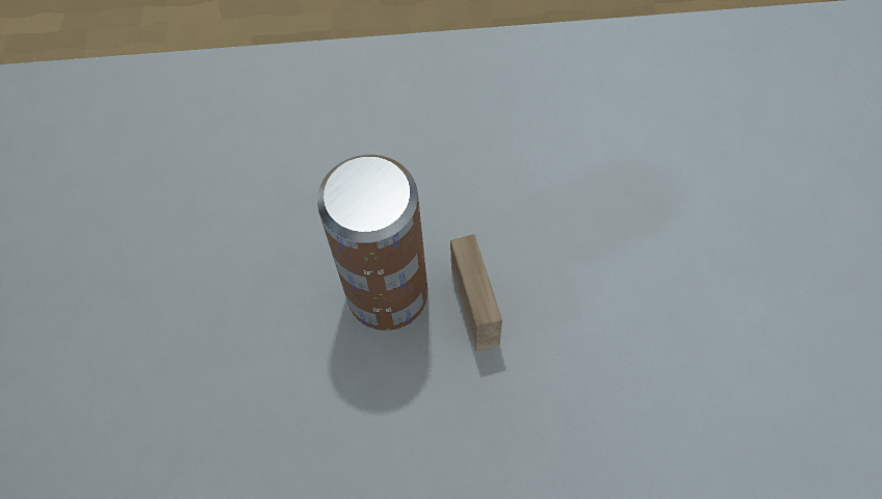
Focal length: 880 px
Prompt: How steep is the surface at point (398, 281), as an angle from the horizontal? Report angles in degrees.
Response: 90

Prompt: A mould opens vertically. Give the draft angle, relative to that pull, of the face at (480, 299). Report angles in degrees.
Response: 90

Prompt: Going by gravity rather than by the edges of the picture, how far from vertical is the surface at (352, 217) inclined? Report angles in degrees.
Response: 90

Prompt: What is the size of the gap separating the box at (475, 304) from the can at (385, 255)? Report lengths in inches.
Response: 0.7

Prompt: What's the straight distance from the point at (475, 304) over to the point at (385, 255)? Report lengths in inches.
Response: 3.2

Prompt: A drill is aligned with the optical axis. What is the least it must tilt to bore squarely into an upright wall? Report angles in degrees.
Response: 64

